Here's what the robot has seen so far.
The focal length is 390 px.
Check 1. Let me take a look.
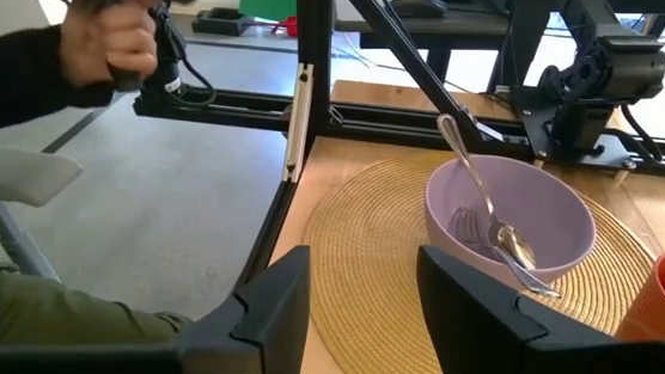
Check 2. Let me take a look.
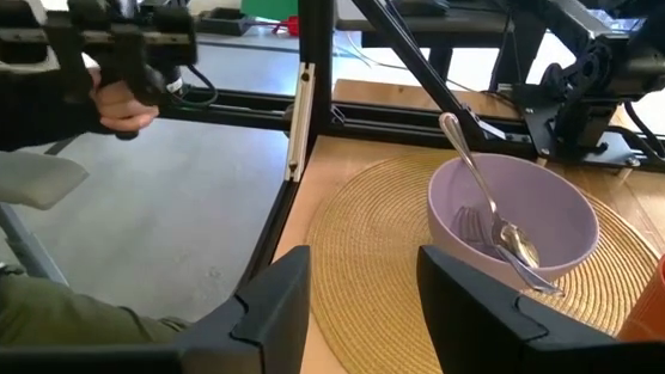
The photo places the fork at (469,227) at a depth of 0.414 m.
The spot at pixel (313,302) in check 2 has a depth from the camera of 0.352 m.
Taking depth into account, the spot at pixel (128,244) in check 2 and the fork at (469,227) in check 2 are 1.381 m apart.
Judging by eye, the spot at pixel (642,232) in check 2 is 0.428 m from the camera.
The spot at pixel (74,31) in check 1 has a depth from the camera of 0.388 m.
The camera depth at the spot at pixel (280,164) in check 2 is 1.812 m.
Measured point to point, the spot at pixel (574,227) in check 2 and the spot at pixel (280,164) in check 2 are 1.539 m apart.
